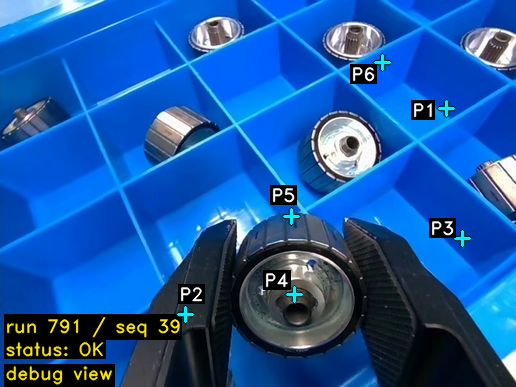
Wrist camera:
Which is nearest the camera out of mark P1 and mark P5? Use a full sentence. Looking at mark P1 and mark P5, the camera sits closer to mark P5.
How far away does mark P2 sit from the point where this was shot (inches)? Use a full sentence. Along the camera's viewing axis, mark P2 is 2.4 in out.
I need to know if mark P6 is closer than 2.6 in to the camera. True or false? False.
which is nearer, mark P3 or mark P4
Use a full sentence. Measured from the camera, the closer of mark P3 and mark P4 is mark P4.
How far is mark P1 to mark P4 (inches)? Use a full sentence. As the crow flies, mark P1 to mark P4 is 6.1 in.
